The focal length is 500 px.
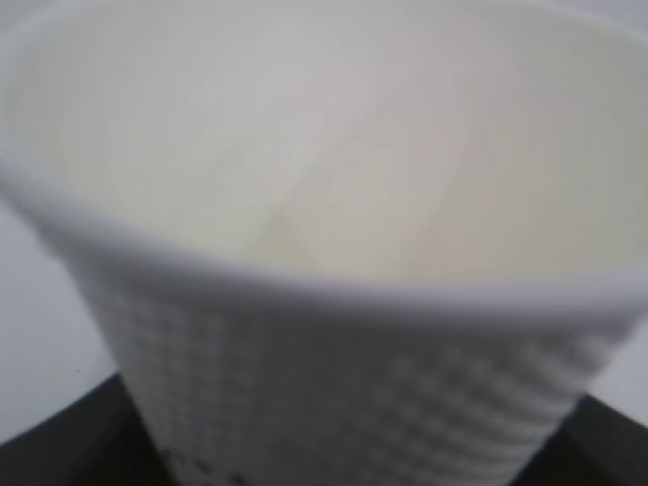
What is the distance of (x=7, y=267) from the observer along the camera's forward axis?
23.4 cm

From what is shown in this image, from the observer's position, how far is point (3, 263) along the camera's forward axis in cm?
23.6

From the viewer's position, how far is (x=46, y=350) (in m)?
0.21

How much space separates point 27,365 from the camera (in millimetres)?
199

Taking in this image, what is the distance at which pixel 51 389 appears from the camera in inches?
7.63

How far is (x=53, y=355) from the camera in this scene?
8.08 inches

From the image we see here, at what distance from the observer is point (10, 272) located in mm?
232

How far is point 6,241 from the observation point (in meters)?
0.25

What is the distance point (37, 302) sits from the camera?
0.733 feet
